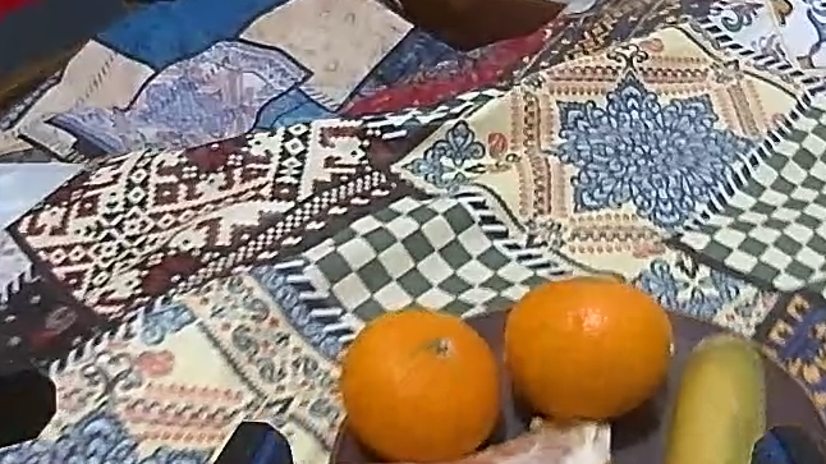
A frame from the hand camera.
Splitting the photo down the middle, which half would be wrong to throw away if the oranges is needed, right or left?
Answer: right
After spinning the image a half circle, would the oranges lie right or left of centre?
Answer: left
